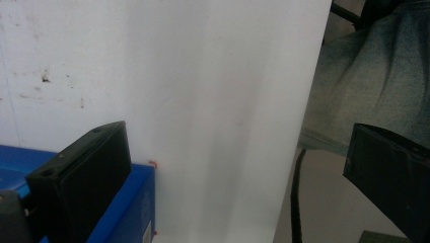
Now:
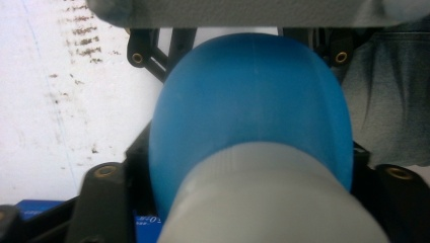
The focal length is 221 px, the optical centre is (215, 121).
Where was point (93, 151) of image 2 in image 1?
[44, 79]
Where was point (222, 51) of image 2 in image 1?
moved
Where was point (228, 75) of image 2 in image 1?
out of view
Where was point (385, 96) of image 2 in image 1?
[407, 72]
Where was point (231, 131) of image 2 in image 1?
out of view
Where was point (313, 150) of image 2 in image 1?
out of view
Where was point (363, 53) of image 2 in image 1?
[384, 25]
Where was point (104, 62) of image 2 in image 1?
out of view
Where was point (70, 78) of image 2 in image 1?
out of view
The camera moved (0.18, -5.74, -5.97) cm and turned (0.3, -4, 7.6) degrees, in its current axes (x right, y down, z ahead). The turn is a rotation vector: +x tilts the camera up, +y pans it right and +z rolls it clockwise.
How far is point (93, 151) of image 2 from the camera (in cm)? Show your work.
Same point in image 1: (44, 79)
Lens distortion: small
Without the rotation = (44, 79) rotated by (-0.3, 4, -7.6) degrees = (64, 103)
Shift in y = 103 - 151 = -48 px
Pixels from centre = 103 - 121 = -18 px
Depth = (focal length * move down - pixels from centre * move ahead) / shift = (221 * (-5.74) - (-18) * (-5.97)) / (-48) = (-1268.54 - 107.46) / (-48) = -1376 / (-48) = 28.7 cm
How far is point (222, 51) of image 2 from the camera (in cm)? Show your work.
Same point in image 1: it moved, so can't triangulate
Estimated depth ≈ 8.8 cm
